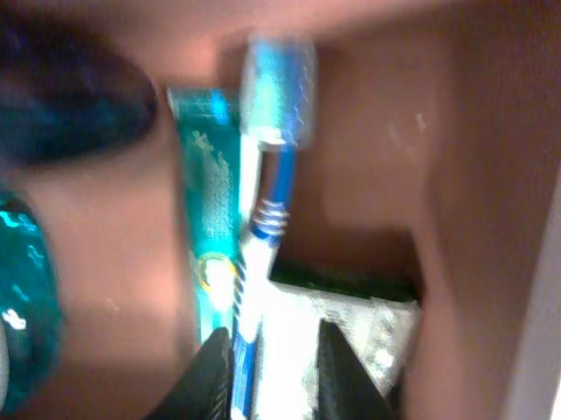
[request] farther from camera: the spot at (293, 373) than the spot at (147, 267)?
[1] No [2] Yes
[reply] 1
[request] Estimate depth: the spot at (319, 64).
[1] 59 centimetres [2] 29 centimetres [3] 119 centimetres [4] 14 centimetres
[reply] 4
[request] Answer this for the image: the spot at (537, 313) closer to the camera than the spot at (344, 70)?
[1] No [2] Yes
[reply] 2
[request] What depth does the camera see the spot at (215, 324) at?
[1] 28 centimetres [2] 8 centimetres [3] 50 centimetres [4] 15 centimetres
[reply] 4
[request] Range to the spot at (240, 246)?
[1] 8 centimetres [2] 15 centimetres
[reply] 2
[request] How far from the spot at (537, 313) is the spot at (293, 373)?
[1] 9 centimetres [2] 5 centimetres [3] 2 centimetres
[reply] 1
[request] Find the real distance, not the image one, between the spot at (344, 70) and the spot at (240, 246).
[1] 12 centimetres [2] 31 centimetres [3] 19 centimetres [4] 8 centimetres
[reply] 4
